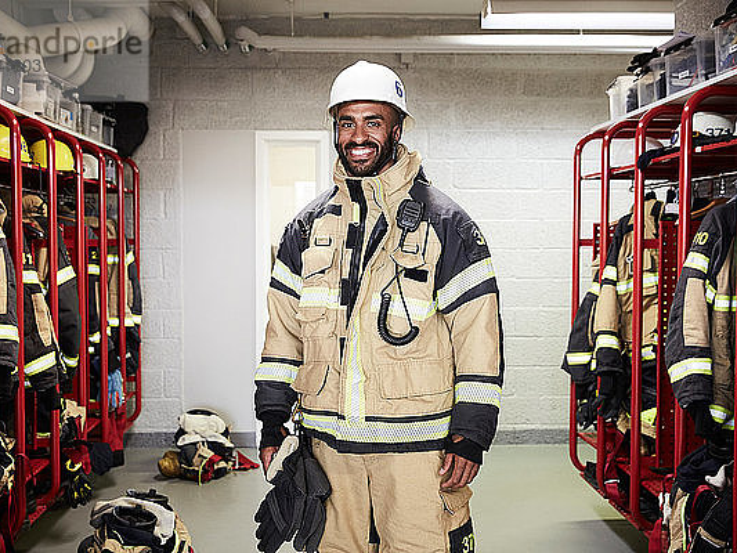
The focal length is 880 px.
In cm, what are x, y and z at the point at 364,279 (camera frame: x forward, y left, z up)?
(269, 1, -1)

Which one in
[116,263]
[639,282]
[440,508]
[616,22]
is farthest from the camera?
[116,263]

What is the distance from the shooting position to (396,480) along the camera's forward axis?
8.60ft

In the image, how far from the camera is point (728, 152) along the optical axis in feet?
10.8

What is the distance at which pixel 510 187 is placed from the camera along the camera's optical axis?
6.26 m

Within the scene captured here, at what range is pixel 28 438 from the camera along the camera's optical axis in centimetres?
409

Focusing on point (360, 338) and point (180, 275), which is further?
point (180, 275)

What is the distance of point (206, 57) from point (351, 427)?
4.14 meters

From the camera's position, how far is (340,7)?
5.96 m

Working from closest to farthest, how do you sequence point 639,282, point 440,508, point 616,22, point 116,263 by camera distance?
point 440,508 < point 639,282 < point 616,22 < point 116,263

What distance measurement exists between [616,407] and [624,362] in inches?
8.2

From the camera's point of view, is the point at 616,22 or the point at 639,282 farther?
the point at 616,22

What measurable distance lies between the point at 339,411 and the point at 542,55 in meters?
4.26

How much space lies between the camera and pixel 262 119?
6.11m

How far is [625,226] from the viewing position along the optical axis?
4.14 metres

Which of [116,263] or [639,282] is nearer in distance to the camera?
[639,282]

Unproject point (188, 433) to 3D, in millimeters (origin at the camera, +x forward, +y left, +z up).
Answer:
(5647, 1161, -1013)

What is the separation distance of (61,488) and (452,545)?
241 cm

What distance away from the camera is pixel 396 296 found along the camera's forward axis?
105 inches

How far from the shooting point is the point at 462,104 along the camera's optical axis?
245 inches

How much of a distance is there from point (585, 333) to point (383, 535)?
6.55 feet

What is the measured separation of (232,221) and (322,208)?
3292 mm

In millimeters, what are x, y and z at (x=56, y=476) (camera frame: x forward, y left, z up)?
(4080, 1461, -934)
